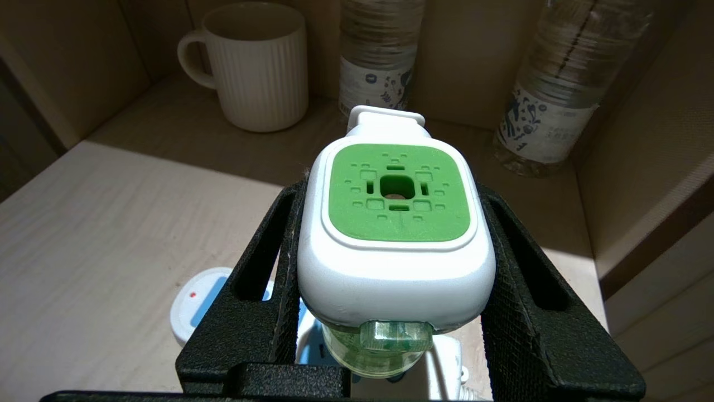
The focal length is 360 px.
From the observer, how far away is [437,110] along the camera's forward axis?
0.391 meters

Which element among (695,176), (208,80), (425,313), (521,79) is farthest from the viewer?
(208,80)

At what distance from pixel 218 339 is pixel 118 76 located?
0.406 meters

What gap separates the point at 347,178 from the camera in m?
0.082

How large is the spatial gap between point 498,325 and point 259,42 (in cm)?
29.7

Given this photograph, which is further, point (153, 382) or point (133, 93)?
point (133, 93)

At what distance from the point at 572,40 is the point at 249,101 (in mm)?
267

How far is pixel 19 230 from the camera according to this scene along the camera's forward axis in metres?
0.274

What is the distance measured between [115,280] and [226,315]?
0.235 metres

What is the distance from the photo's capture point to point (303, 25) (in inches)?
12.60

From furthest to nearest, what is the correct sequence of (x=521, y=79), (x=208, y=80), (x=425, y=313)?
(x=208, y=80)
(x=521, y=79)
(x=425, y=313)

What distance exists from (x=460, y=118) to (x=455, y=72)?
5.3 cm

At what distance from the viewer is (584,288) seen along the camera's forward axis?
26.1 centimetres

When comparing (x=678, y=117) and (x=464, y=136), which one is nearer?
(x=678, y=117)

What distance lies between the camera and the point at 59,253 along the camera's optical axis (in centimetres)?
26.2

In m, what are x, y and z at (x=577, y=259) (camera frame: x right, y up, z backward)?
(0.171, -0.043, -0.279)

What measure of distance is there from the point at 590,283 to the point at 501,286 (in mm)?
241

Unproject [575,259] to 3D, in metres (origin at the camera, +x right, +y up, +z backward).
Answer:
(0.170, -0.043, -0.279)

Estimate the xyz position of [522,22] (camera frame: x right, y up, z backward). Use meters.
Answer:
(0.141, 0.154, -0.306)

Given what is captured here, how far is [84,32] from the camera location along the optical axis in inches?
12.78

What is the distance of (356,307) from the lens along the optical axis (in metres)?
0.069

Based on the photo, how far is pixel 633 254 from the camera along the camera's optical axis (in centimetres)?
23.9

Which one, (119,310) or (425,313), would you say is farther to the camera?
(119,310)
